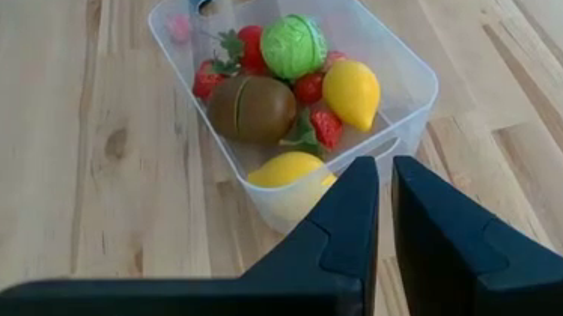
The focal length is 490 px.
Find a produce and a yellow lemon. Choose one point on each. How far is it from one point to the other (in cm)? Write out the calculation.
Produce: pixel (294, 41), depth ≈ 36.9 cm
Yellow lemon: pixel (351, 85), depth ≈ 32.9 cm
Gap across the image ≈ 5.4 cm
Depth gap = 36.9 - 32.9 = 4.0 cm
Straight-line distance = sqrt(gap across the image^2 + depth gap^2) = sqrt(5.4^2 + 4.0^2) = 6.7 cm
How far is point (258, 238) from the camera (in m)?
0.338
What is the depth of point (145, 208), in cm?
35.6
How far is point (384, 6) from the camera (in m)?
0.485
